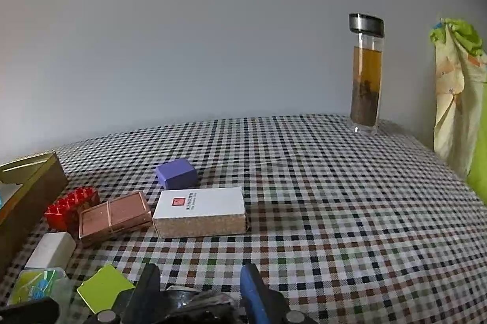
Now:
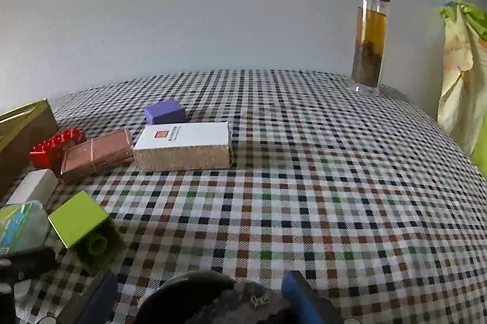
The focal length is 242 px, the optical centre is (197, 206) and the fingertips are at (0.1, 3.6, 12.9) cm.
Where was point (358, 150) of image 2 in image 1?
[363, 201]
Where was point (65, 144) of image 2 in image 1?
[79, 205]
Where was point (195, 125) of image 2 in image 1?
[209, 191]
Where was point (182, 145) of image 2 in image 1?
[201, 215]
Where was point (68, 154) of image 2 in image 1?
[83, 215]
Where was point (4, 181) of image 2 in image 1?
[18, 233]
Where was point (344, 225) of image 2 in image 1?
[353, 281]
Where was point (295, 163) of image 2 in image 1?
[305, 222]
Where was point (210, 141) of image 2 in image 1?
[227, 210]
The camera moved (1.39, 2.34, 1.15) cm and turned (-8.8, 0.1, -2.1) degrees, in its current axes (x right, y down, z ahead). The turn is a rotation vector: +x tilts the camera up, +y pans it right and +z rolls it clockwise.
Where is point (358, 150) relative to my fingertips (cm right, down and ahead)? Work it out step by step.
Match in image 1: (363, 201)
Lens distortion: too large to triangulate
Depth: about 19.5 cm
Right of the camera: about 15.8 cm
Down from the camera: about -5.5 cm
From the fingertips = (right, down, depth) - fingertips = (15.8, -5.5, 19.5) - (0.1, 3.6, 12.9) = (15.7, -9.1, 6.6) cm
Between the fingers? no
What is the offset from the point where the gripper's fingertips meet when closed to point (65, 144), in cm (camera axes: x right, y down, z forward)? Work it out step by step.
Match in image 1: (79, 205)
Lens distortion: too large to triangulate
Depth: about 21.8 cm
Right of the camera: about -13.7 cm
Down from the camera: about -6.5 cm
From the fingertips = (right, down, depth) - fingertips = (-13.7, -6.5, 21.8) - (0.1, 3.6, 12.9) = (-13.8, -10.1, 8.9) cm
Between the fingers? no
